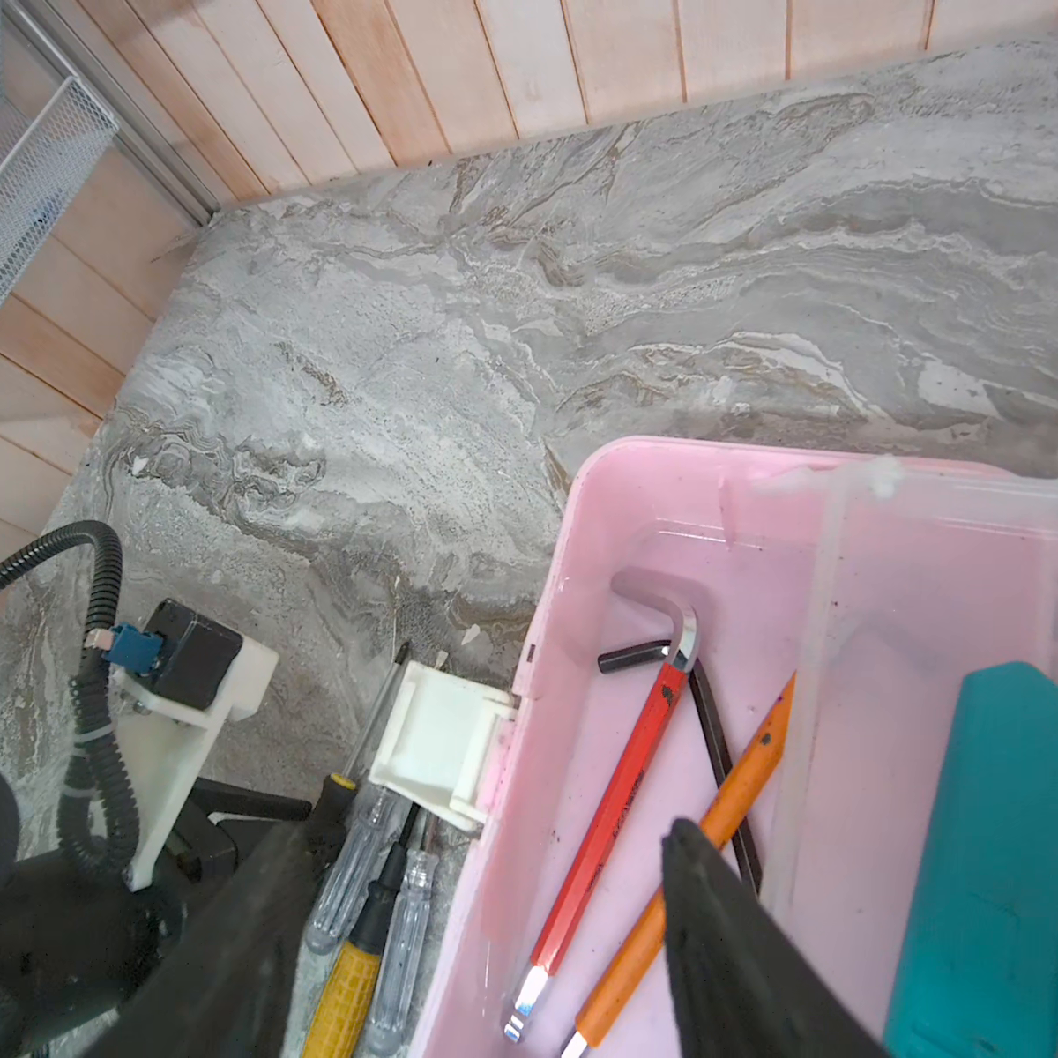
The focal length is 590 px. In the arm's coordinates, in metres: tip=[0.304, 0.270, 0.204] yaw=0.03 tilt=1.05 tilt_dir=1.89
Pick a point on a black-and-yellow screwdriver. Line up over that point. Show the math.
Black-and-yellow screwdriver: at (339, 1019)
Going straight down, the gripper lands at: (669, 865)
Gap right in the picture ≈ -0.148 m
Gap up in the picture ≈ -0.054 m
Picture right, in the arm's axes = (cos(yaw), sin(yaw)) = (cos(0.03), sin(0.03)) = (1.000, 0.030)
Picture up, in the arm's axes = (-sin(yaw), cos(yaw)) = (-0.030, 1.000)
Move = gap right × picture right + gap up × picture up = -0.148 × (1.000, 0.030) + (-0.054) × (-0.030, 1.000) = (-0.146, -0.058) m
New position = tip + move = (0.304, 0.270) + (-0.146, -0.058) = (0.158, 0.212) m
Length of the move = √((-0.146)² + (-0.058)²) = 0.157 m
Lined up to begin with (within 0.02 m)? 0.157 ≥ 0.02, so no
